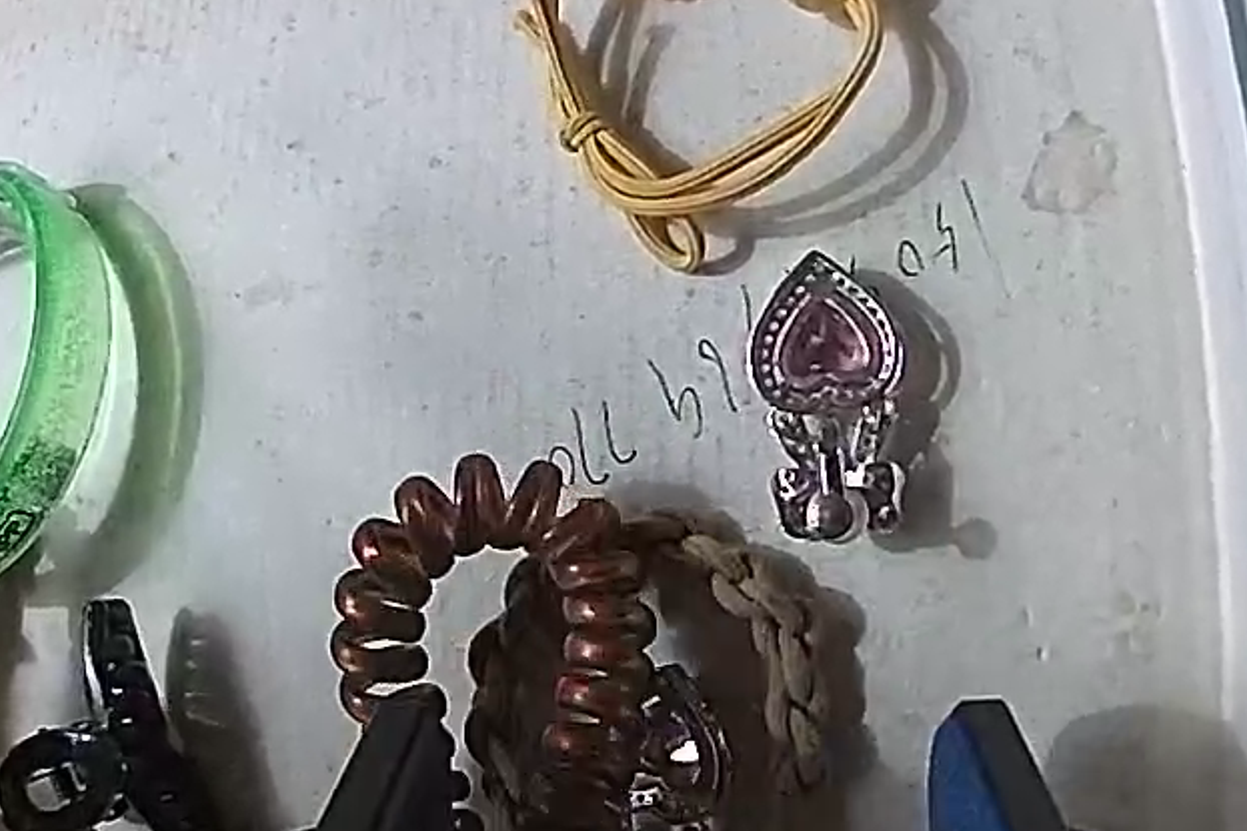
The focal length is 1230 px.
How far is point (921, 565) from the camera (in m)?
0.144
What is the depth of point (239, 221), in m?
0.183
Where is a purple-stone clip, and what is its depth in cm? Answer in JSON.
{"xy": [821, 347], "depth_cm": 14.5}
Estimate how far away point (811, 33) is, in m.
0.158
